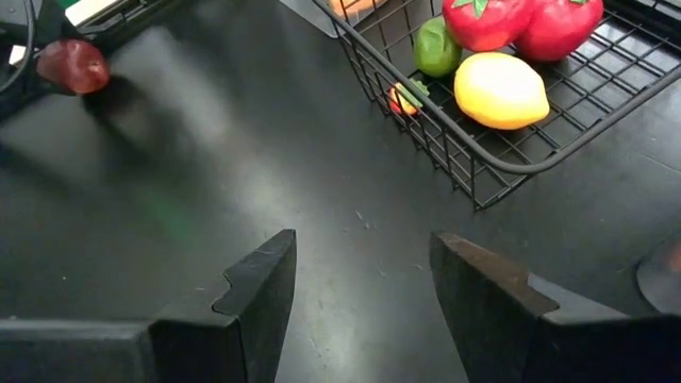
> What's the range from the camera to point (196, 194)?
359 mm
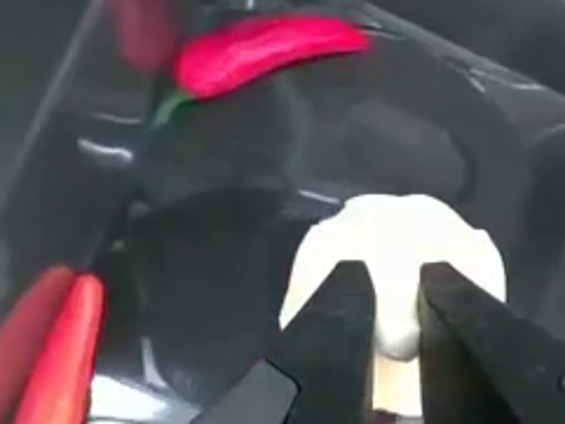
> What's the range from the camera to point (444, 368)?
85 mm
